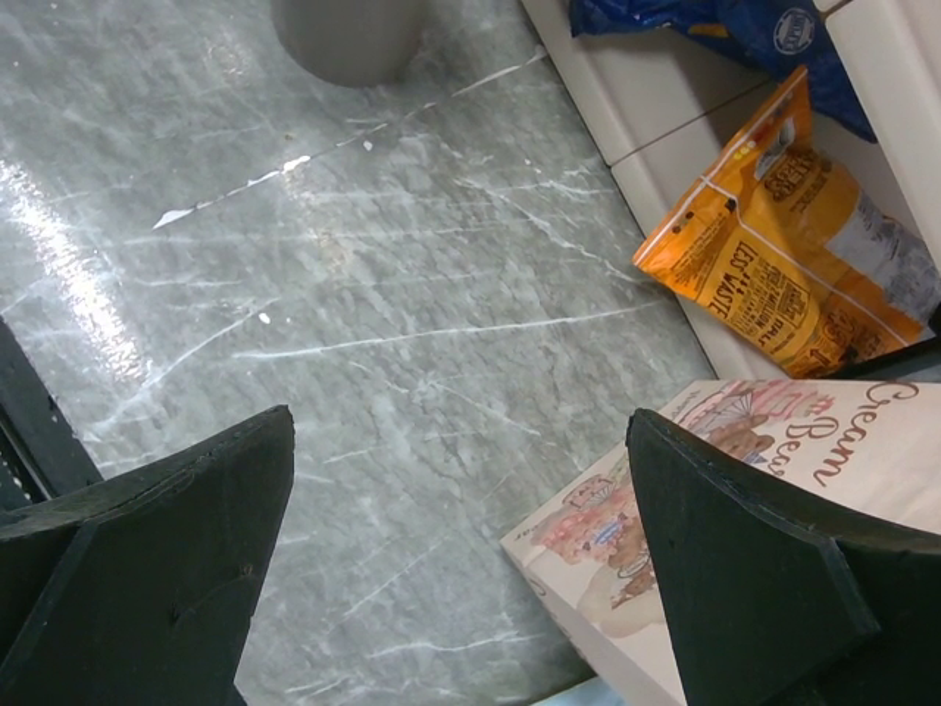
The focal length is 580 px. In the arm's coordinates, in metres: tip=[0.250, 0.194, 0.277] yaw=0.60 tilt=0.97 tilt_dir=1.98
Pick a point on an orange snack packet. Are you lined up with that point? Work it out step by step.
Orange snack packet: at (775, 241)
Spot straight below the gripper: (376, 400)
Offset right in the picture ≈ 0.291 m
Offset up in the picture ≈ 0.119 m
Picture right, in the arm's axes = (cos(yaw), sin(yaw)) = (cos(0.60), sin(0.60)) = (0.825, 0.565)
Picture up, in the arm's axes = (-sin(yaw), cos(yaw)) = (-0.565, 0.825)
Move = offset right · picture right + offset up · picture up = 0.291 · (0.825, 0.565) + 0.119 · (-0.565, 0.825) = (0.173, 0.263) m
Target = tip + move = (0.250, 0.194) + (0.173, 0.263) = (0.423, 0.457) m
Length of the move = √(0.173² + 0.263²) = 0.315 m
Lined up (within 0.02 m)? 0.315 ≥ 0.02, so no
